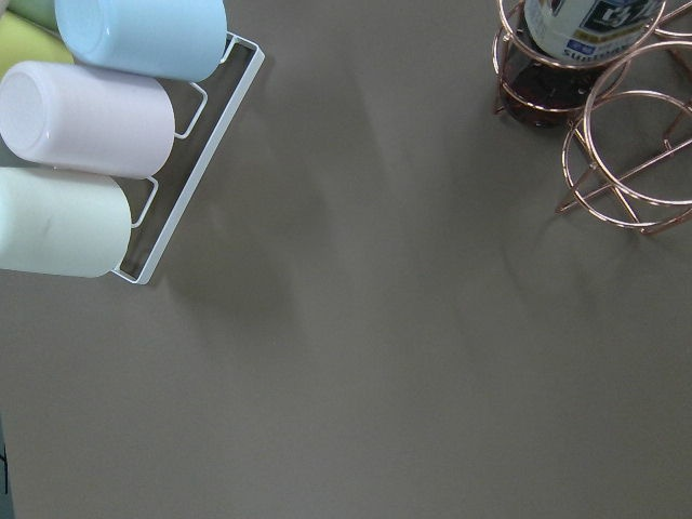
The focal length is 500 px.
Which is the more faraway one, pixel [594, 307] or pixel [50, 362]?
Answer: pixel [50, 362]
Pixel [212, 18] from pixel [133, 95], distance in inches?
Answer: 2.9 inches
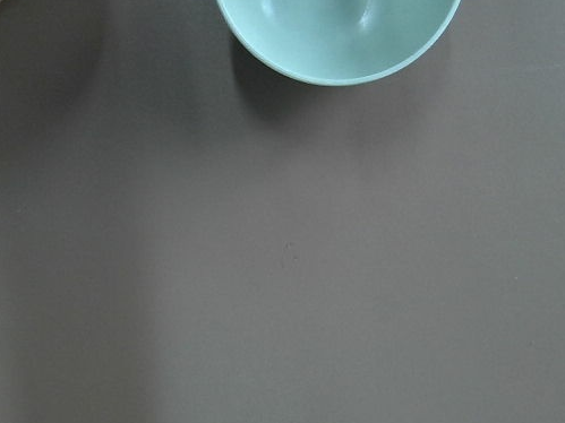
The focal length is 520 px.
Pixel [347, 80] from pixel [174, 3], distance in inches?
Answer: 5.0 inches
